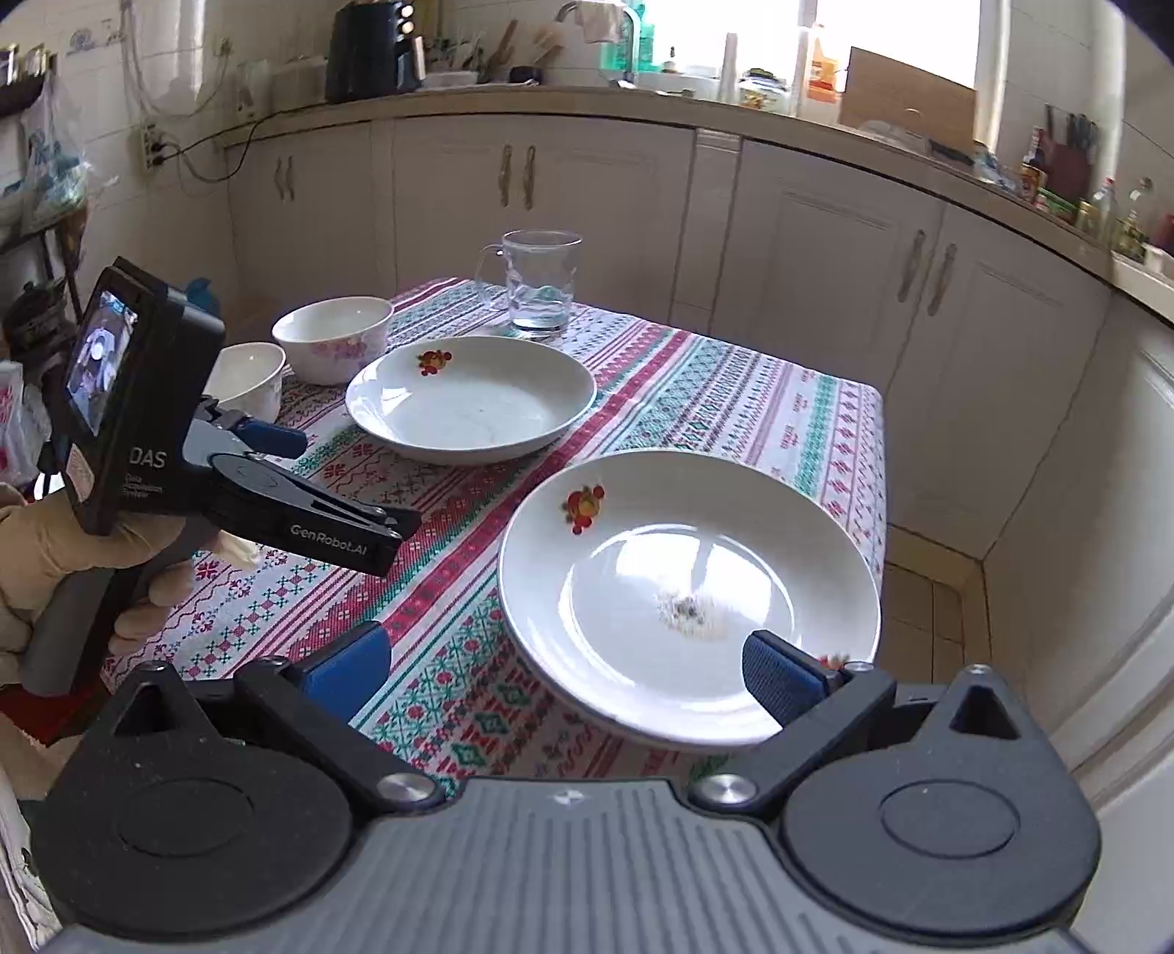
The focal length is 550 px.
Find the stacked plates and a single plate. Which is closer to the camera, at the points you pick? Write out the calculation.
Stacked plates: at (689, 592), depth ≈ 27.3 cm
Single plate: at (469, 395), depth ≈ 43.7 cm
Compare the depths: 27.3 < 43.7
Answer: stacked plates
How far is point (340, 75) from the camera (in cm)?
101.2
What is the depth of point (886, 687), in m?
0.078
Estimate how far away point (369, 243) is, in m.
1.298
